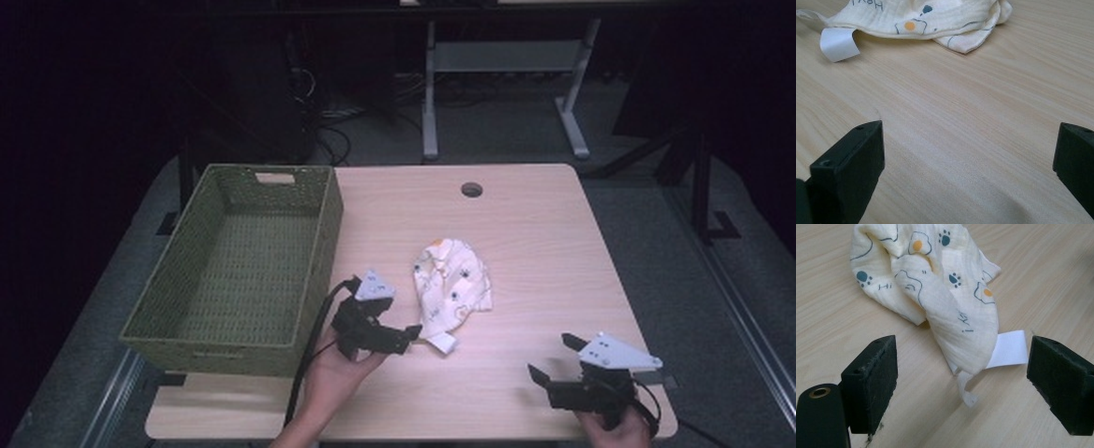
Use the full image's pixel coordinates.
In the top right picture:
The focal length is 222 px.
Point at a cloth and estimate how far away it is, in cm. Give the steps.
Pixel: (935, 14)
Endpoints: (822, 29), (1007, 17)
Span in pixels = sqrt((1007 - 822)**2 + (29 - 17)**2) = 185 px
Real span ~ 18.4 cm
Distance = focal length * real span / span in pixels = 222 * 18.4 / 185 = 22.1 cm
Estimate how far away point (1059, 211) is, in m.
0.12
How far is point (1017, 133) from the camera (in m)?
0.15
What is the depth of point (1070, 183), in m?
0.08
